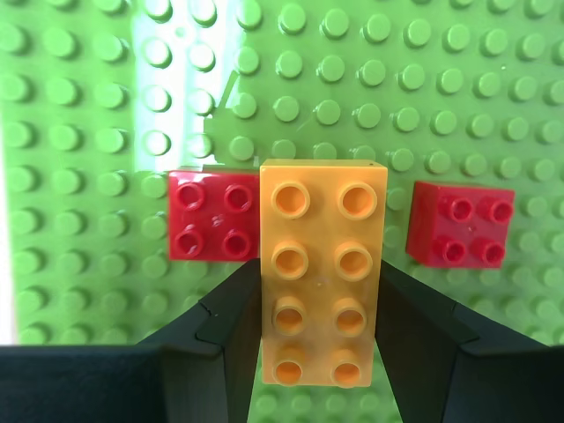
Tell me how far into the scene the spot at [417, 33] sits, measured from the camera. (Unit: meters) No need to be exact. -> 0.13 m
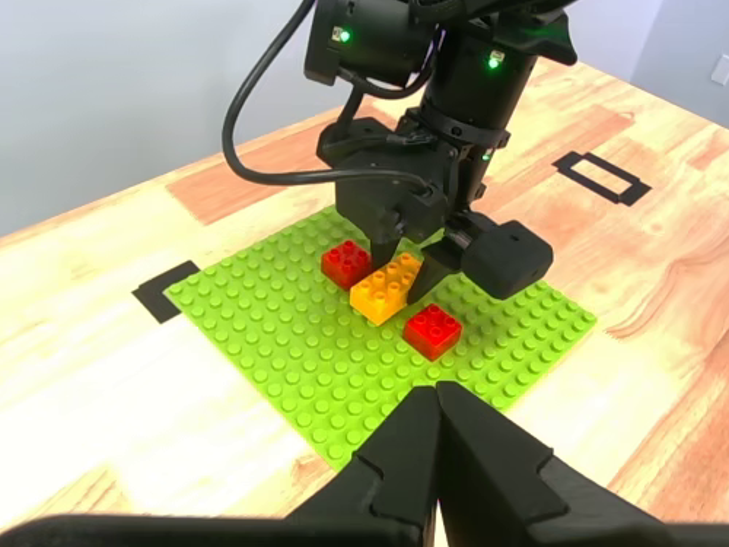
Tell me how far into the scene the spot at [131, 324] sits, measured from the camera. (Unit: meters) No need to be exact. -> 0.43 m
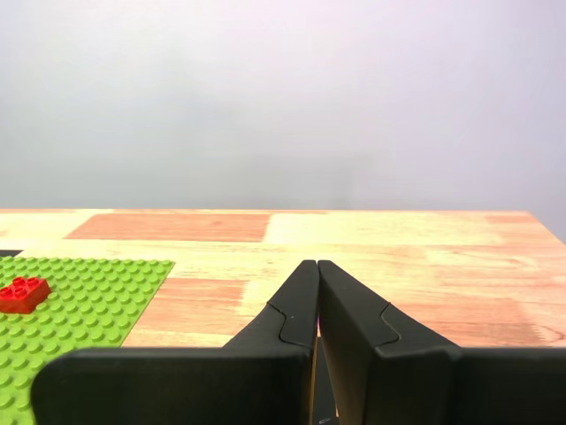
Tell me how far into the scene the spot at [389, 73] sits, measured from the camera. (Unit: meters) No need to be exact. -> 0.90 m
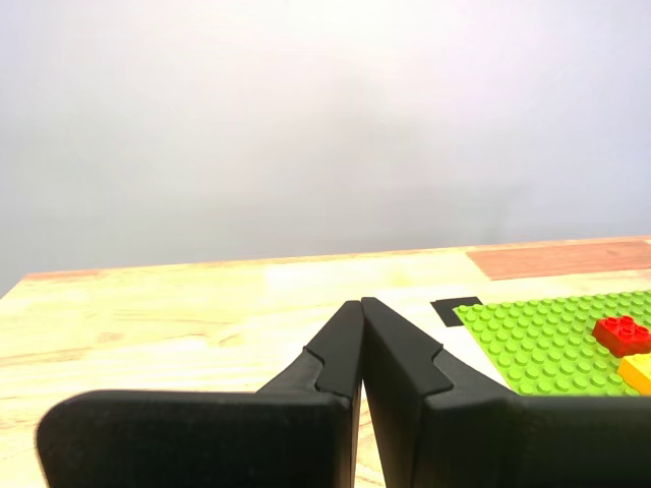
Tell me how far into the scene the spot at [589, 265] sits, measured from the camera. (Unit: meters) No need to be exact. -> 0.51 m
